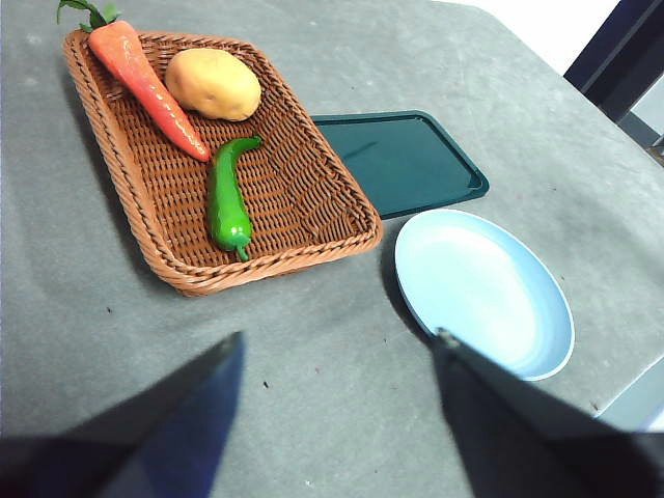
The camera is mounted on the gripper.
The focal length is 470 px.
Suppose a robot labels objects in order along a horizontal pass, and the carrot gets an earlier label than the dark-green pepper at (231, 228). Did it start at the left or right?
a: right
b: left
b
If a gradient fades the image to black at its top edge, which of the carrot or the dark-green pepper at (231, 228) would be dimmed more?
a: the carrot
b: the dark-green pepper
a
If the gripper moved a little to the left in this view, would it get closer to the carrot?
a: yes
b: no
a
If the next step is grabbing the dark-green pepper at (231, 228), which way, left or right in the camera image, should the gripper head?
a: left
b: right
a
